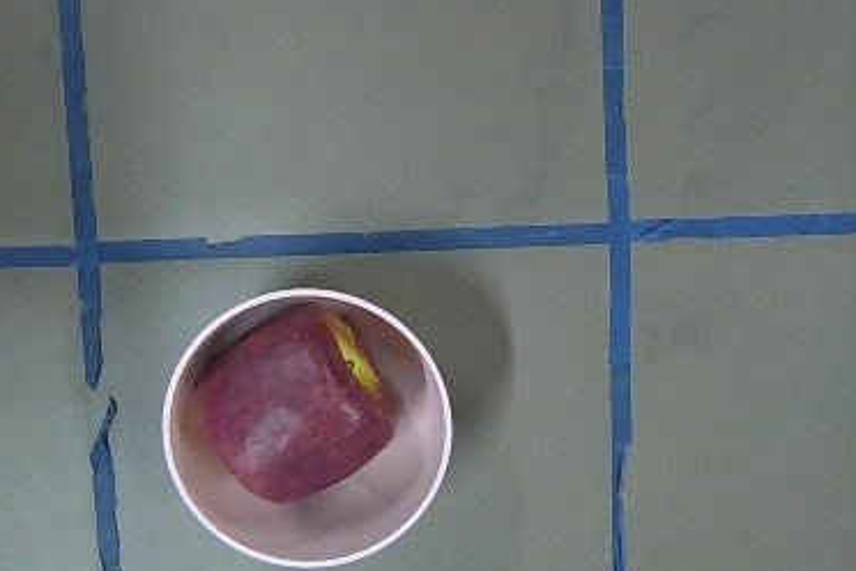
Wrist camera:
> I'm curious how wide the apple is. (in meters) Reply in plain English.
roughly 0.076 m
> Please report the distance between the lens and the bowl near <341, 523>. (in meters) Reply in plain English.
Maybe 0.477 m.
> Does the bowl near <341, 523> stretch wider than 0.2 m?
No
